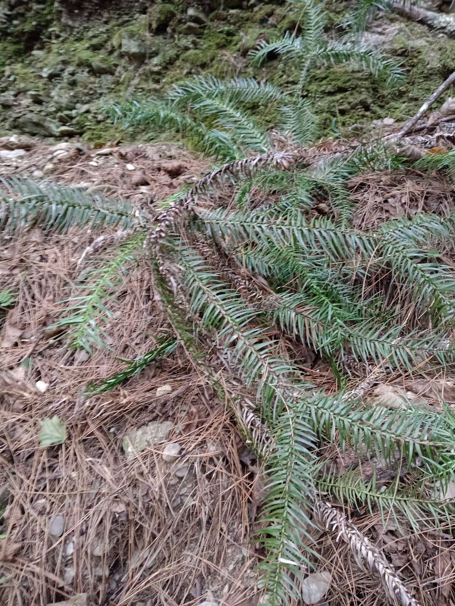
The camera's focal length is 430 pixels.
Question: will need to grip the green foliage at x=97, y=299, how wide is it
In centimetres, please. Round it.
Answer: 7 cm

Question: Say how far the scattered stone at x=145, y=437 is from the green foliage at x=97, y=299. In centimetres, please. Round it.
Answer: 23 cm

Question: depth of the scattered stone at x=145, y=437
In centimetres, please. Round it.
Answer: 64 cm

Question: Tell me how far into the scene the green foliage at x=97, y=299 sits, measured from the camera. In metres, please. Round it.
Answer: 0.56 m

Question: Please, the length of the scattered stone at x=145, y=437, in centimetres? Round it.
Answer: 8 cm

